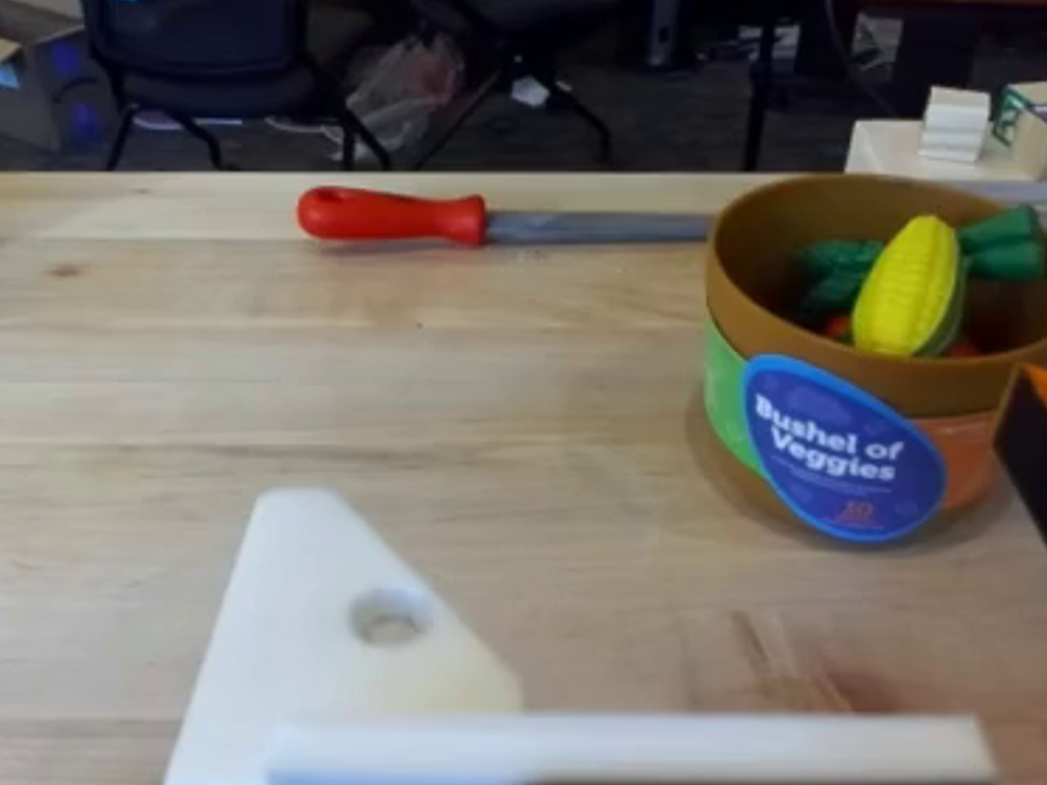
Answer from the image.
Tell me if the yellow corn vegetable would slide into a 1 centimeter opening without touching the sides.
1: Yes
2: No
2
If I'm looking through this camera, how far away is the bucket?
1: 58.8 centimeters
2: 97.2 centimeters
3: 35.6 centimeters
3
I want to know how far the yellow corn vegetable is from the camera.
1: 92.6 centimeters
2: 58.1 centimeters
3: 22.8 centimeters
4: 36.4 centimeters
4
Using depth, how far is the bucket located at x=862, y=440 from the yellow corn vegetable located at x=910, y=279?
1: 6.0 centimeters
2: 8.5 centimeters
1
